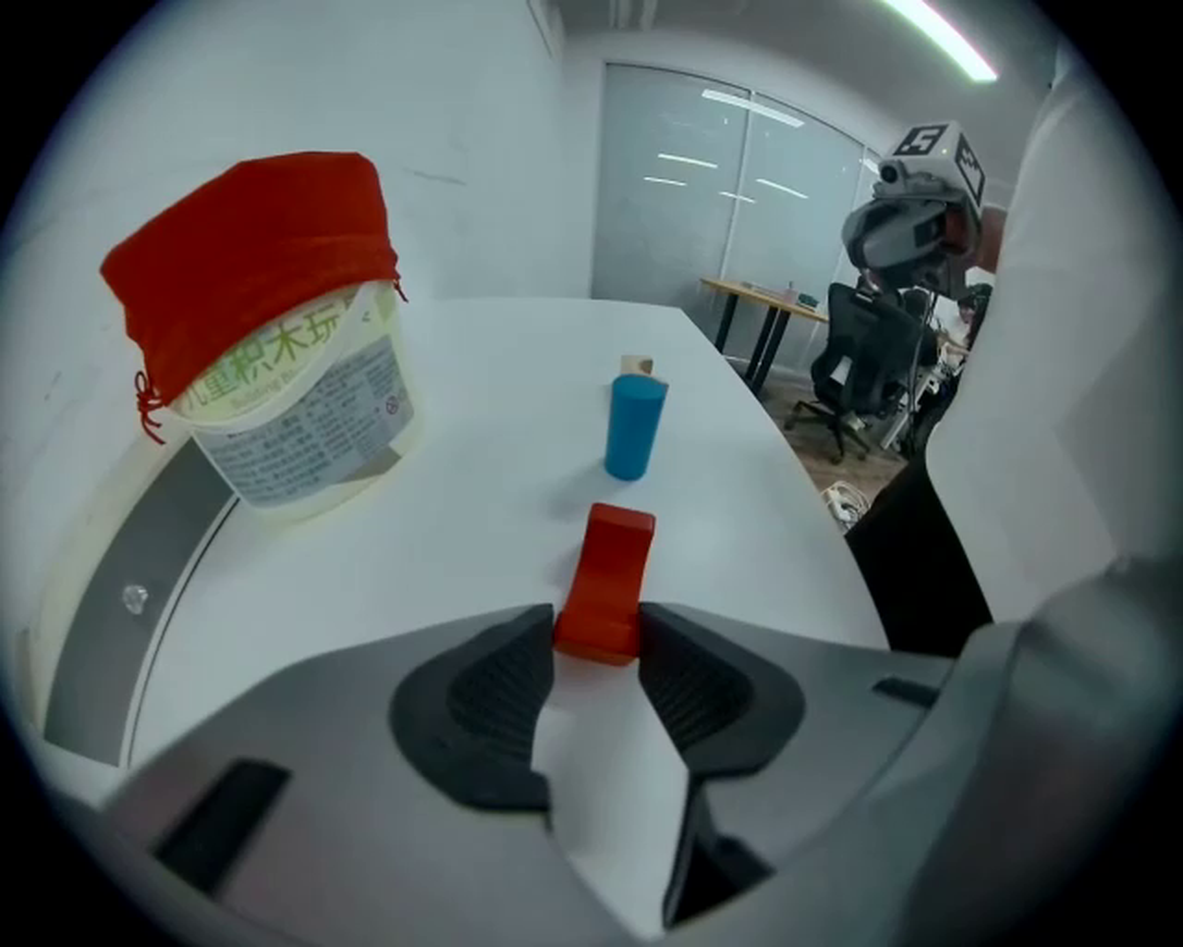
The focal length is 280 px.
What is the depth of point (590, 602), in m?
0.110
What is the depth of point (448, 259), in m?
0.579
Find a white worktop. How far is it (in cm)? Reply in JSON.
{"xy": [483, 520], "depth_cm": 14.6}
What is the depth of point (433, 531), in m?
0.139
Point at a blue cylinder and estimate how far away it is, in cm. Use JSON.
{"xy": [636, 426], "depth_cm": 14.5}
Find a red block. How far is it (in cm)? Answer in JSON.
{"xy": [610, 565], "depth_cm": 12.1}
